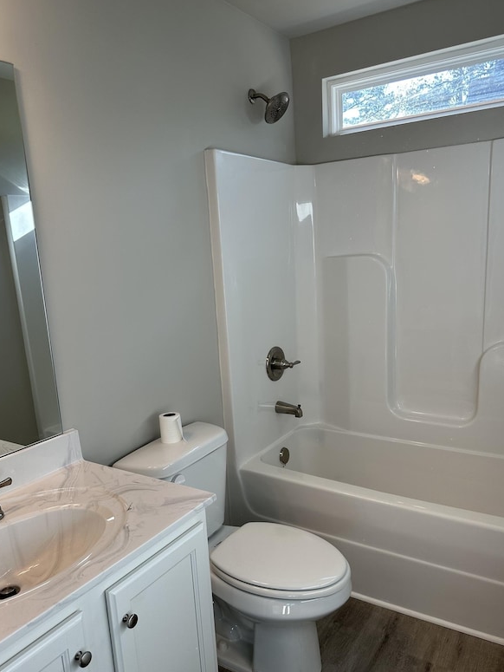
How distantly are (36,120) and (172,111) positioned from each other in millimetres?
634

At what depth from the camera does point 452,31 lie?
240cm

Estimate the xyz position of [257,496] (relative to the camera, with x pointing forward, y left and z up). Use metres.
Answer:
(2.41, -0.03, -0.74)

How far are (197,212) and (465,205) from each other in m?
1.26

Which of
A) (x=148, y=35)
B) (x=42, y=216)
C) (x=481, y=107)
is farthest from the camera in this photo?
(x=481, y=107)

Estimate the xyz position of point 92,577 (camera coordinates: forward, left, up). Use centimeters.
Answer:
(109, 33, -50)

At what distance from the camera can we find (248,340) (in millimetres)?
2494

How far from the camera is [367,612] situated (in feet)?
7.15

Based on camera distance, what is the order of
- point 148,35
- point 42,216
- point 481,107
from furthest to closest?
point 481,107
point 148,35
point 42,216

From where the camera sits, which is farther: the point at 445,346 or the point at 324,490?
the point at 445,346

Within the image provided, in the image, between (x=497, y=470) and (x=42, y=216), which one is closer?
(x=42, y=216)

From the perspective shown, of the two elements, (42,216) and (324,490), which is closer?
(42,216)

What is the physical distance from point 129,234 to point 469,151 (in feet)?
5.27

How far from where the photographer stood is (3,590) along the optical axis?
1273 millimetres

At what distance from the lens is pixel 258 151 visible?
8.39ft

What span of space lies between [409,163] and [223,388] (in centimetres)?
141

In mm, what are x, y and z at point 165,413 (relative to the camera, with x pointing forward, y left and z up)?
(2056, 336, -302)

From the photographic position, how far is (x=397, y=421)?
2808 mm

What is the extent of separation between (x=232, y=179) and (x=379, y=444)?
157 cm

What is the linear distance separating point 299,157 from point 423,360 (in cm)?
127

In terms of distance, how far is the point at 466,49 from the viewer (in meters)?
2.45

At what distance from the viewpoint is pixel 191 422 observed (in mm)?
2212

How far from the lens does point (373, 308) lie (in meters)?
2.77
